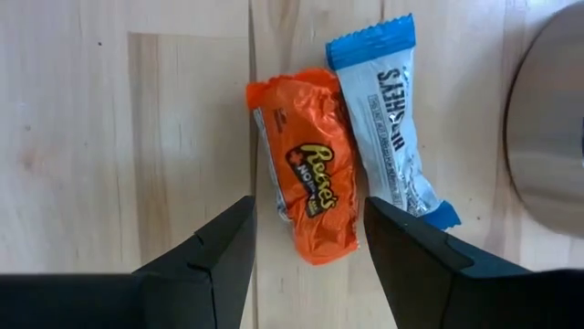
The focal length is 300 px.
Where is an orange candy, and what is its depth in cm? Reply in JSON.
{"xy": [297, 100], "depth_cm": 10.5}
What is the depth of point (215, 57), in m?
0.11
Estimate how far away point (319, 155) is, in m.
0.11
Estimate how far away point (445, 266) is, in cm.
6.1
